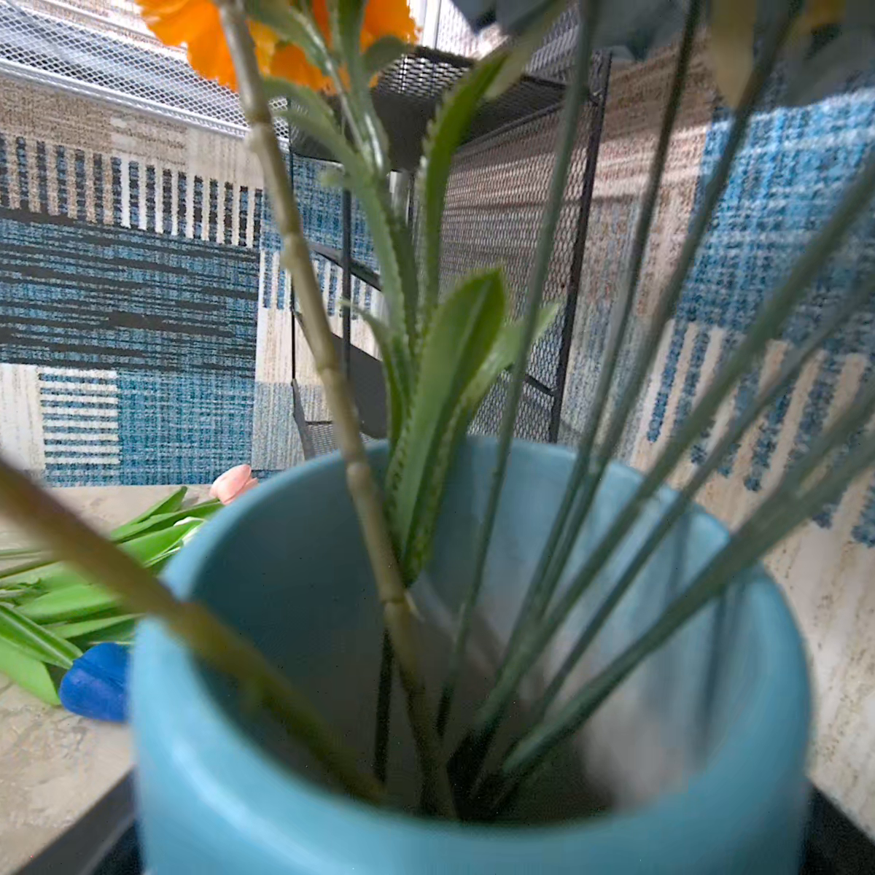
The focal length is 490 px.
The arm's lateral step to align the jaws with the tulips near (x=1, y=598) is 0.29 m to the left.
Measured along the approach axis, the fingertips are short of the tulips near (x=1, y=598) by 0.17 m.
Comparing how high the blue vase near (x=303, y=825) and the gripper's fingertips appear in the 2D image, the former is lower.
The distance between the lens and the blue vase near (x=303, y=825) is 0.04 m.
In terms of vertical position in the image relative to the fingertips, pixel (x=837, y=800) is further down.
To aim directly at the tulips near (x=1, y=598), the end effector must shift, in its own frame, down.
